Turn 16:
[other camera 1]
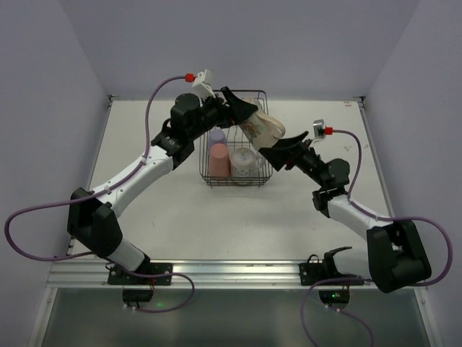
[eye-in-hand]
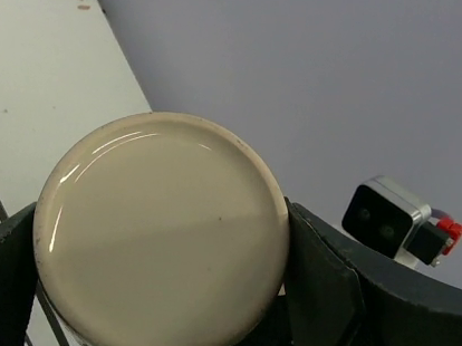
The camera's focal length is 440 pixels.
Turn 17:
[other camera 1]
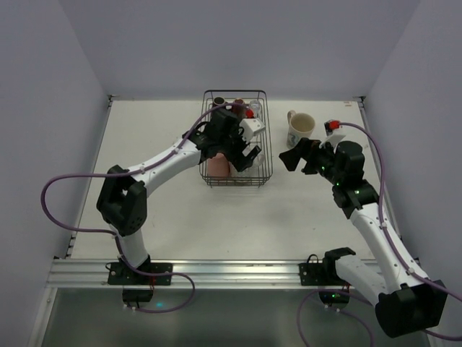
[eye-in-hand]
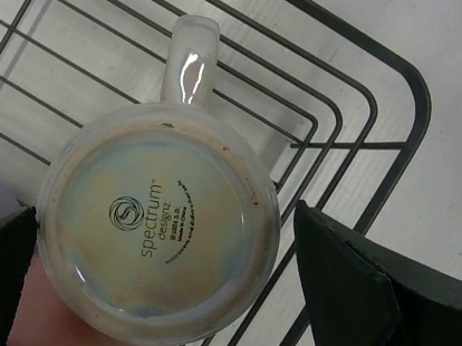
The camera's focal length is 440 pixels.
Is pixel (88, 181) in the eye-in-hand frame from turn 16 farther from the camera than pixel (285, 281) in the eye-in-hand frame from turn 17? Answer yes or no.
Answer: No.
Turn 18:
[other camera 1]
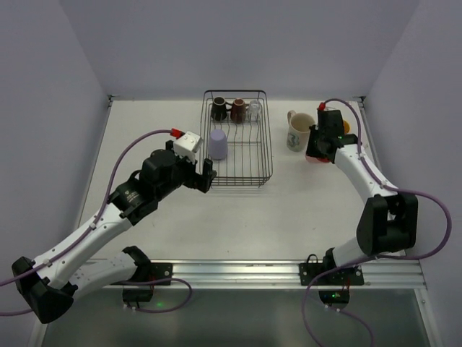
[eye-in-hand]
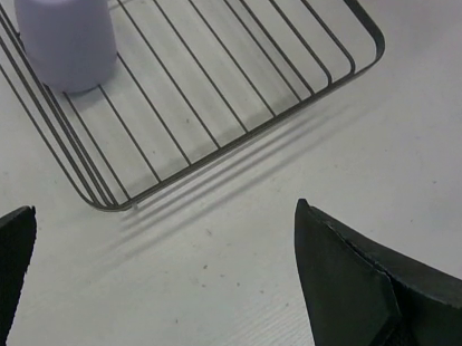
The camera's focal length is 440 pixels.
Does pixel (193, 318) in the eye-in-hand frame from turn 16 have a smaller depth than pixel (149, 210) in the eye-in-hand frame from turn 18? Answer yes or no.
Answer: Yes.
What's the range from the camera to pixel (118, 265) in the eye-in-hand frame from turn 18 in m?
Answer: 0.362 meters.
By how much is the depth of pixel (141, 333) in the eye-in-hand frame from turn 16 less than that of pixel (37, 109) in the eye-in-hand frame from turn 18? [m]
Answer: 0.270 meters.
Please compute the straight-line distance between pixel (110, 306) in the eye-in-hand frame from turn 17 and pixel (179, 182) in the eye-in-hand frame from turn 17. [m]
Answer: 0.049 meters.
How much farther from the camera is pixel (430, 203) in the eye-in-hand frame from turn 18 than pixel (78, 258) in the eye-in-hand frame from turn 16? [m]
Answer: 0.314 meters.
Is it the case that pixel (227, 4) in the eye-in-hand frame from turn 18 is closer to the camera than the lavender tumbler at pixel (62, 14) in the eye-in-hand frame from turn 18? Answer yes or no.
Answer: No.
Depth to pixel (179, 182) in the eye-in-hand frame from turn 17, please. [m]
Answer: 0.144 meters.
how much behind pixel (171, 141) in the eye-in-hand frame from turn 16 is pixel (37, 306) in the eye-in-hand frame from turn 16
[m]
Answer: 0.315 meters.
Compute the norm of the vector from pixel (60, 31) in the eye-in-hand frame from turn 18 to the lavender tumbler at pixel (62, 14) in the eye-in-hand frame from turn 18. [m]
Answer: 0.015 meters.
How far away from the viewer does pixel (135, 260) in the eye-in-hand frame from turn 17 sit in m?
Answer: 0.145 meters.
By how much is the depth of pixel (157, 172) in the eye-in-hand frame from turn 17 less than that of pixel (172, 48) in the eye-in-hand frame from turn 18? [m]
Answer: 0.280 meters.
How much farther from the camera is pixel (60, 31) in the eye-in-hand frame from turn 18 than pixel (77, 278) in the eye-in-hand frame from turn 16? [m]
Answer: 0.180 meters.
